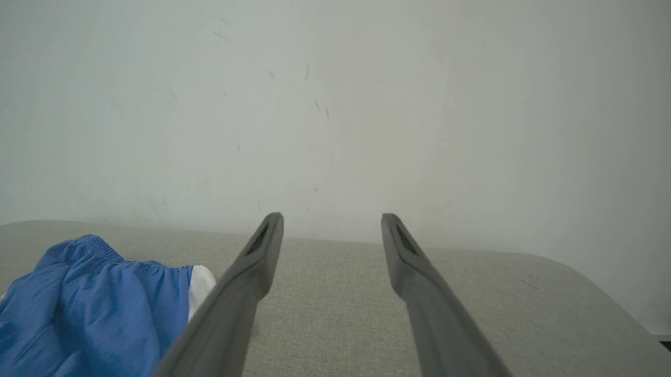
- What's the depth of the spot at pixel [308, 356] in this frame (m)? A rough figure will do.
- 0.23 m
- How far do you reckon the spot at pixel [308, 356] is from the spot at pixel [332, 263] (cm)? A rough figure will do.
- 14 cm
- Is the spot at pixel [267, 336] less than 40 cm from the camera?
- Yes
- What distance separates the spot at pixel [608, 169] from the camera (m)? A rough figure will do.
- 0.43 m
